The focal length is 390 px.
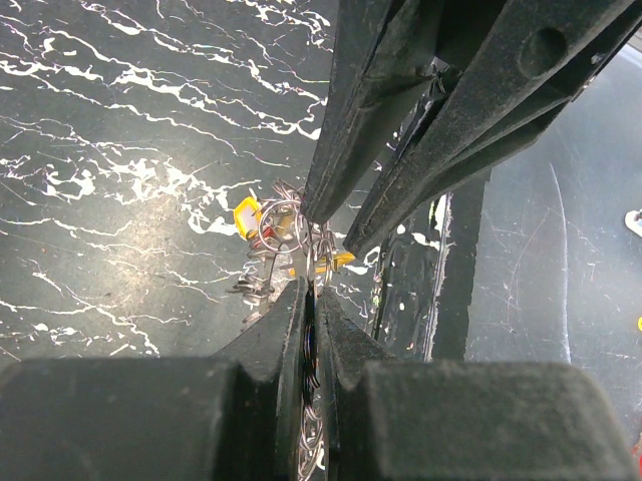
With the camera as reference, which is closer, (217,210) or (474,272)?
(217,210)

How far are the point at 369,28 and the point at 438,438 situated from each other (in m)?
0.098

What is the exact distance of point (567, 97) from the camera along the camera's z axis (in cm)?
11.5

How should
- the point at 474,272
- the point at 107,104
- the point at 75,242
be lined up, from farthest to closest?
the point at 474,272 → the point at 107,104 → the point at 75,242

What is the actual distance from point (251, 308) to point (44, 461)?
380 millimetres

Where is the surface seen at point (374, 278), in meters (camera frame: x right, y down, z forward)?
(0.071, 0.040, 0.458)

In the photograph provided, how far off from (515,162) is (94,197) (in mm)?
548

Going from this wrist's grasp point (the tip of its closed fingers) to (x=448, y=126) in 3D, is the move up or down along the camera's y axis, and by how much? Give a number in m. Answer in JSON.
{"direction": "up", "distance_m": 0.048}

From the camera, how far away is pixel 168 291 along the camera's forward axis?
0.379m

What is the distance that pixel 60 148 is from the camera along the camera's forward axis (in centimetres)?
37.2

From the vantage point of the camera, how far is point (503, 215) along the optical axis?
0.543 m

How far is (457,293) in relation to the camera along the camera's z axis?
1.607ft

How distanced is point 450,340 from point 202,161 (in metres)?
0.354

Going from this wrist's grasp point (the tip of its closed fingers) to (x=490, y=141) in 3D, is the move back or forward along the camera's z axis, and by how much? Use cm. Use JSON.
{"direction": "back", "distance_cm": 3.6}

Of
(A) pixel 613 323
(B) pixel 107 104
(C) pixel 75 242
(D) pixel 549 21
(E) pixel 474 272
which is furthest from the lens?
(A) pixel 613 323

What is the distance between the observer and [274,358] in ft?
0.256

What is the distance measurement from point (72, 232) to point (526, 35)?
38.9 cm

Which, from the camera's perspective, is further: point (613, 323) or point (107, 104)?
point (613, 323)

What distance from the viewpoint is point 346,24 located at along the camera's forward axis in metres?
0.102

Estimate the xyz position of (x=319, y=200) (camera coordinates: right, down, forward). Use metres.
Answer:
(0.002, -0.014, 0.132)

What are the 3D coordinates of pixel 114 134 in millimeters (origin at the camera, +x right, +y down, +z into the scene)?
(-199, -109, 392)

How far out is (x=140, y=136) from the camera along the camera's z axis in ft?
1.312

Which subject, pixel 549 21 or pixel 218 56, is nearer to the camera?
pixel 549 21

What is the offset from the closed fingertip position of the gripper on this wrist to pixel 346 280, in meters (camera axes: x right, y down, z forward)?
(0.039, 0.022, 0.294)

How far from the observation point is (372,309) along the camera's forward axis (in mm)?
449

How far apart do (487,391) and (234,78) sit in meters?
0.474

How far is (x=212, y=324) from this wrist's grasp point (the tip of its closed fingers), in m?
0.263
